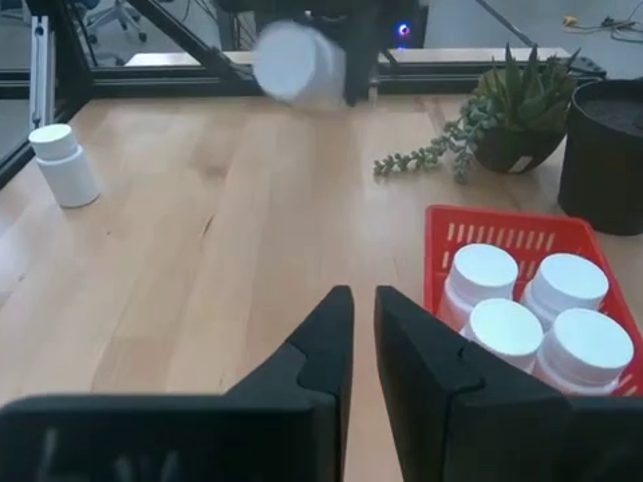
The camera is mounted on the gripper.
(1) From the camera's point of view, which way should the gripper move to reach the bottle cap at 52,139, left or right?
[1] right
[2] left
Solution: [2]
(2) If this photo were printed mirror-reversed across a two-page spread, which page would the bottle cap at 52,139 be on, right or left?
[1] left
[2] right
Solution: [2]
